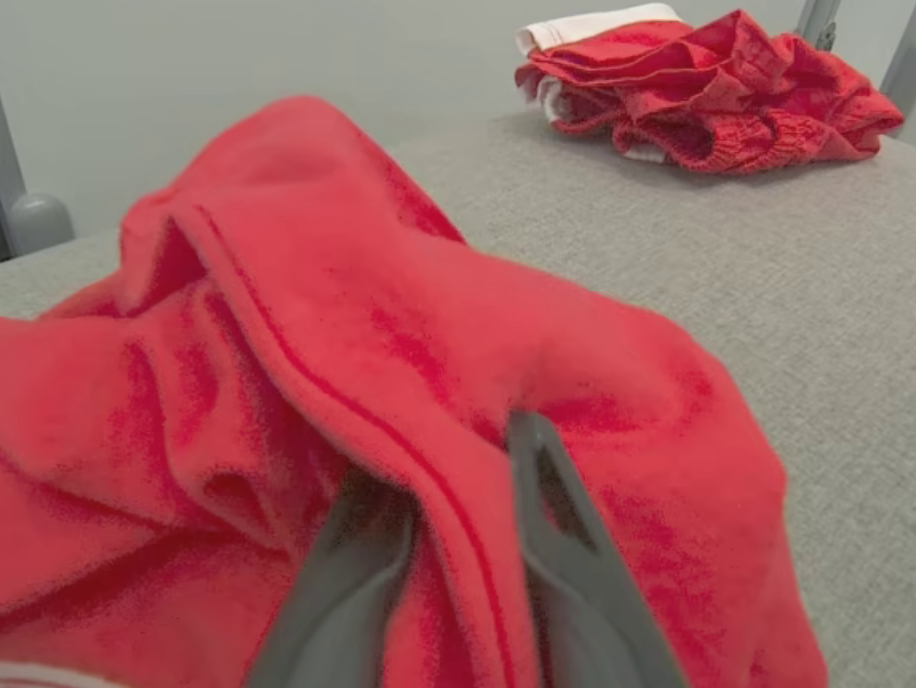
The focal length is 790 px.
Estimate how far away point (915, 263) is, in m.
0.330
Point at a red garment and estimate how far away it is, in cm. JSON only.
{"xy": [723, 96], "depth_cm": 33.4}
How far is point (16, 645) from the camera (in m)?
0.115
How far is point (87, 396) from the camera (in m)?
0.104
